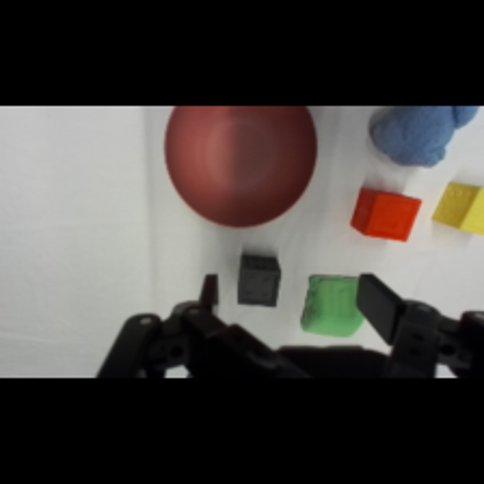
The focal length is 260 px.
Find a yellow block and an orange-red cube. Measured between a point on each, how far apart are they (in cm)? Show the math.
Yellow block: at (461, 206), depth ≈ 33.9 cm
Orange-red cube: at (377, 214), depth ≈ 33.4 cm
Gap across the image ≈ 11.2 cm
Depth gap = 33.9 - 33.4 = 0.5 cm
Distance = √(gap across the image² + depth gap²) = √(11.2² + 0.5²) = 11.2 cm
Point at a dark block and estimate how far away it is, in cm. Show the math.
Location: (260, 281)
Edge pixels: (257, 303), (262, 258)
Span in the image = √((262 - 257)² + (303 - 258)²) = 45 px
True span ≈ 6.6 cm
Depth = focal length · true span / span in the image = 260 · 6.6 / 45 = 38.1 cm
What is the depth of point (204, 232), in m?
0.396
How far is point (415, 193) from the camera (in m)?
0.373
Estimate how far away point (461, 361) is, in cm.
10.3
